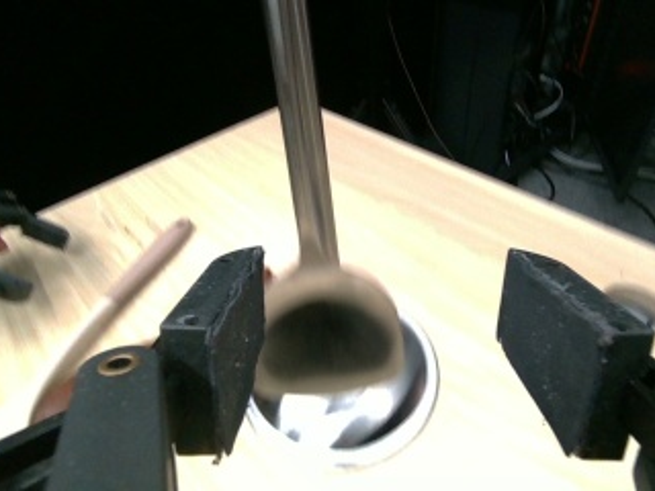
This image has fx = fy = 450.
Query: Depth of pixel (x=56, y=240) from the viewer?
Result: about 44.3 centimeters
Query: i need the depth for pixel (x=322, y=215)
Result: about 23.8 centimeters
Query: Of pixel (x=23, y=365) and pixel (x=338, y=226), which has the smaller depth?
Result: pixel (x=23, y=365)
